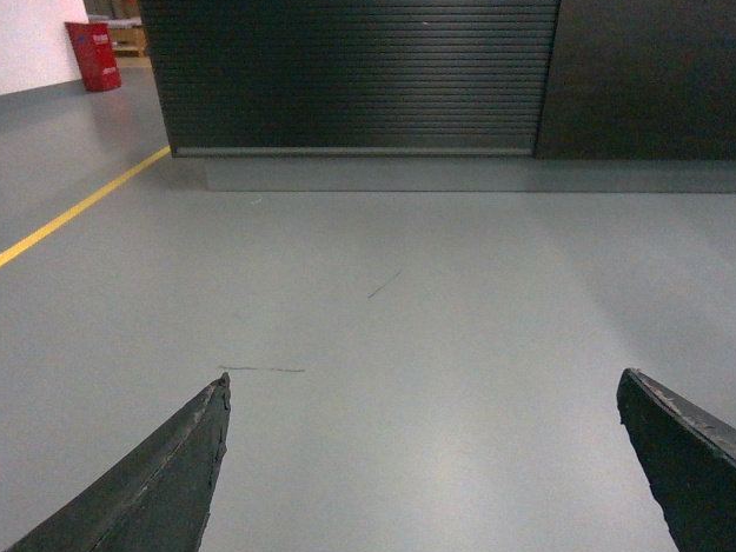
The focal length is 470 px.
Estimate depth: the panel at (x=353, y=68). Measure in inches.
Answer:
Estimated at 63.4 inches.
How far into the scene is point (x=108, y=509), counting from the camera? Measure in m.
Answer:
About 0.066 metres.
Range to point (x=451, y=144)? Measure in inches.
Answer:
Its depth is about 67.7 inches.
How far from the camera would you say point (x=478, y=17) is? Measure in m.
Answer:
Its depth is about 1.517 metres.
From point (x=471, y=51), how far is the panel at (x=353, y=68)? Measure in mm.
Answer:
That's roughly 396 millimetres.
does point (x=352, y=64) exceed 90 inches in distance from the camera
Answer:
No
